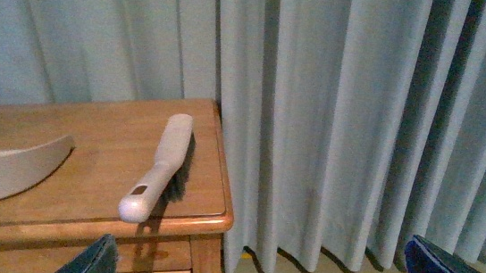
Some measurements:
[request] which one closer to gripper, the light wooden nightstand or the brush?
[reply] The brush.
